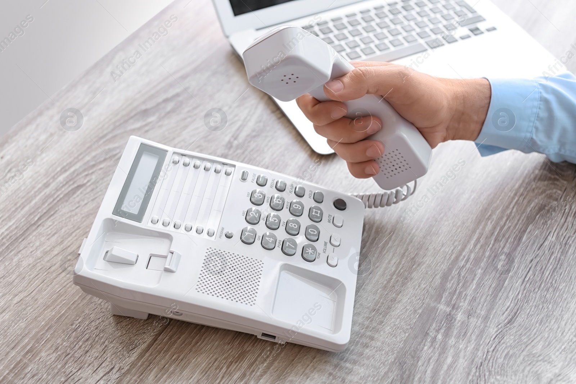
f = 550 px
depth separation the telephone handset seen at (310, 72) to the surface at (538, 141): 11.4 centimetres
which nearer the shirt cuff or the white desk telephone: the white desk telephone
measured depth of the laptop key seen at (400, 52): 67.3 centimetres
closest between the surface at (134, 83) and the surface at (391, 297): the surface at (391, 297)
range to the surface at (73, 172): 59.1 centimetres
